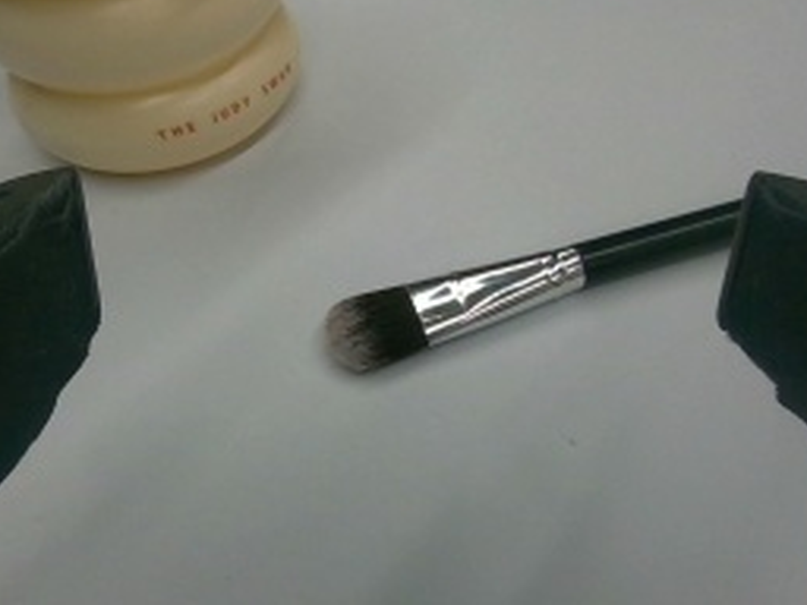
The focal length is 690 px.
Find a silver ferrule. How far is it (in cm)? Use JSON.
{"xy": [471, 297], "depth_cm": 17.7}
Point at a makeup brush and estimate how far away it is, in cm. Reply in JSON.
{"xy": [383, 326], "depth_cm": 17.1}
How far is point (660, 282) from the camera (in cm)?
18.6
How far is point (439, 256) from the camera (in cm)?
19.7
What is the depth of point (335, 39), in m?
0.29
